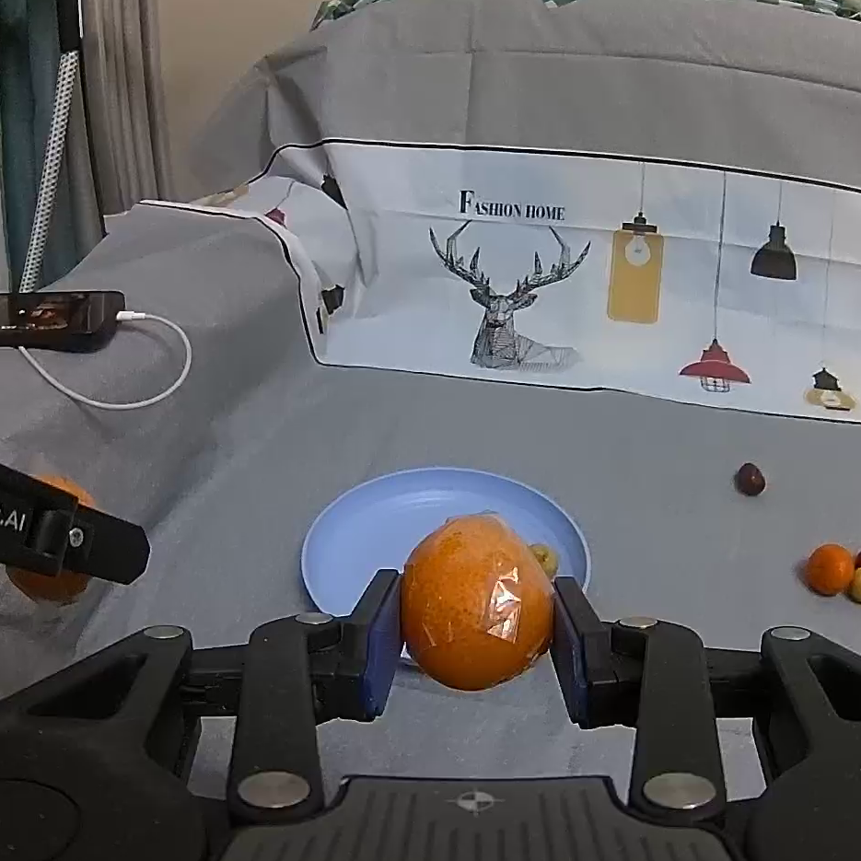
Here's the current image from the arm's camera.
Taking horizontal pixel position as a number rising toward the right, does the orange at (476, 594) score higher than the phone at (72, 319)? yes
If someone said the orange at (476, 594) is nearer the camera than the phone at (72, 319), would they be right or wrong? right
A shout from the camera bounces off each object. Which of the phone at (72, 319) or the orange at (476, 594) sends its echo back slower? the phone
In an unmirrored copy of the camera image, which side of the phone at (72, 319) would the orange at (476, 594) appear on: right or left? right
